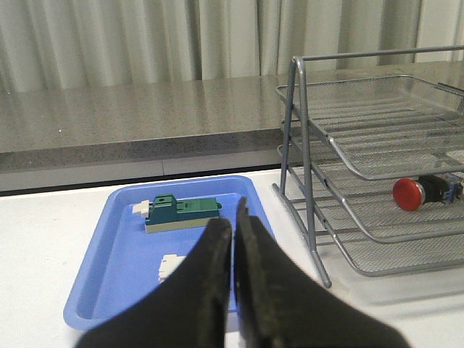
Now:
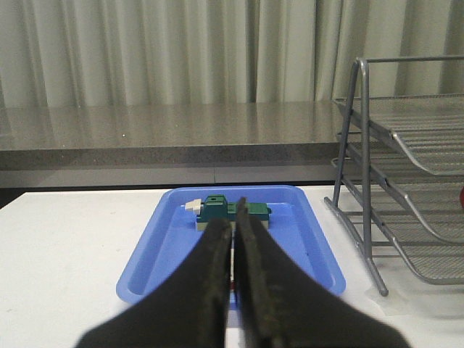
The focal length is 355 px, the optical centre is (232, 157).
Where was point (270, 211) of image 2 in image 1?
[219, 206]
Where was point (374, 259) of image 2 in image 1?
[318, 249]
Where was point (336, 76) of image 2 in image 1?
[281, 50]
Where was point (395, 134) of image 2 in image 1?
[331, 139]
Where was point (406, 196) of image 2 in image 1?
[343, 199]
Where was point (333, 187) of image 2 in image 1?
[280, 172]
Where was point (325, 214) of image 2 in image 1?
[273, 202]
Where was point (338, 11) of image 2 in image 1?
out of view
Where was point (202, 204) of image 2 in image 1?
[150, 205]
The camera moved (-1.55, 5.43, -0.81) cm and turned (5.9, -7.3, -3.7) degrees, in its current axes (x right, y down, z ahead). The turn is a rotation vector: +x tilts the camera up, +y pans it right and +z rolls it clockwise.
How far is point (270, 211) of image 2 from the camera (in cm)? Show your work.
In image 1: (219, 206)
Lens distortion: small
With the camera's turn undone = (219, 206) rotated by (-5.9, 7.3, 3.7) degrees = (260, 245)
Disparity in y = 245 - 211 = 34 px
Pixels from centre = 245 - 157 = 88 px
Depth = (focal length × move down - pixels from centre × move ahead) / disparity = (355 × 5.43 - 88 × (-0.81)) / 34 = (1927.65 - (-71.28)) / 34 = 1998.93 / 34 = 58.8 cm
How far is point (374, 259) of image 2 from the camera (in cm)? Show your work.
In image 1: (318, 249)
Lens distortion: small
With the camera's turn undone = (318, 249) rotated by (-5.9, 7.3, 3.7) degrees = (364, 301)
Disparity in y = 301 - 259 = 42 px
Pixels from centre = 301 - 157 = 144 px
Depth = (focal length × move down - pixels from centre × move ahead) / disparity = (355 × 5.43 - 144 × (-0.81)) / 42 = (1927.65 - (-116.64)) / 42 = 2044.29 / 42 = 48.7 cm
